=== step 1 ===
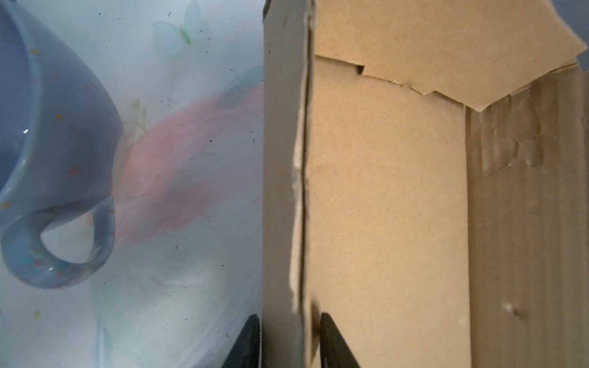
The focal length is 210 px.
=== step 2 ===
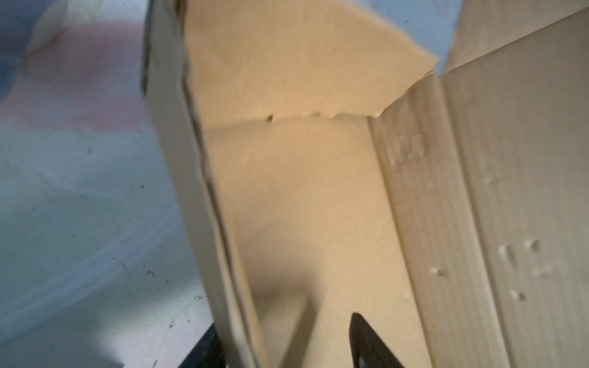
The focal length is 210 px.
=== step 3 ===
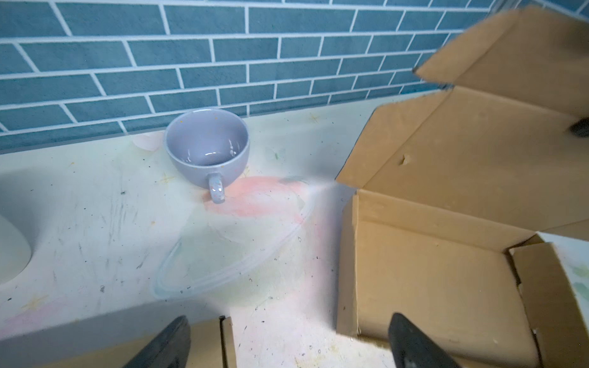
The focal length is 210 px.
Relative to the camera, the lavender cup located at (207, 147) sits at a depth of 37.1 cm.
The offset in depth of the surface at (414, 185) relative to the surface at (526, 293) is -4.4 cm.
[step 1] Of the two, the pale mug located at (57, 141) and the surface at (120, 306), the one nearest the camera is the pale mug located at (57, 141).
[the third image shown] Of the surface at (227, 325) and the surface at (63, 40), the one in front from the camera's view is the surface at (227, 325).
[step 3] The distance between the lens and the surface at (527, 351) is 27.5 cm.
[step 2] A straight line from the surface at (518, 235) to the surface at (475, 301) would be 5.2 cm long.
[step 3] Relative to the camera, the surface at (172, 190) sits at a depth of 33.6 cm.
